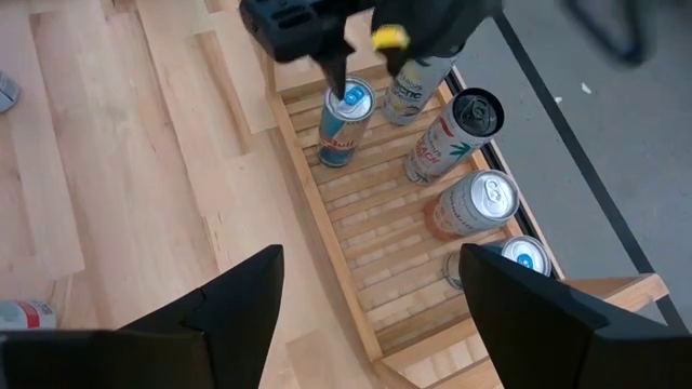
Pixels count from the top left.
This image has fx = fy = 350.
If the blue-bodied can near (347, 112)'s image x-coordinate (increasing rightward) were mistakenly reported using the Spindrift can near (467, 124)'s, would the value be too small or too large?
too large
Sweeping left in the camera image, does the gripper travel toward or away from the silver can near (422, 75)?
away from
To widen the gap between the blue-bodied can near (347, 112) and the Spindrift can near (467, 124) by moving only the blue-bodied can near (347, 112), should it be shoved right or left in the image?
left
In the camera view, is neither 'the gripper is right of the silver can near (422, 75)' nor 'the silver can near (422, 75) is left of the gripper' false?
no
